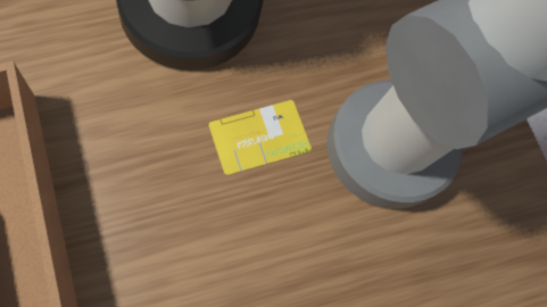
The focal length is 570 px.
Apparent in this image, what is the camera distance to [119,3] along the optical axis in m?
0.529

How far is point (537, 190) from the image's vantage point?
1.881ft

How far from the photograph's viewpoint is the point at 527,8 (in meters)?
0.291

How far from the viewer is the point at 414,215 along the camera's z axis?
54.8 cm

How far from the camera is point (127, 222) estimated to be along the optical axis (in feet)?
1.654

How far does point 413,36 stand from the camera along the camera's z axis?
1.167ft

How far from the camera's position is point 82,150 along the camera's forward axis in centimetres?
51.7
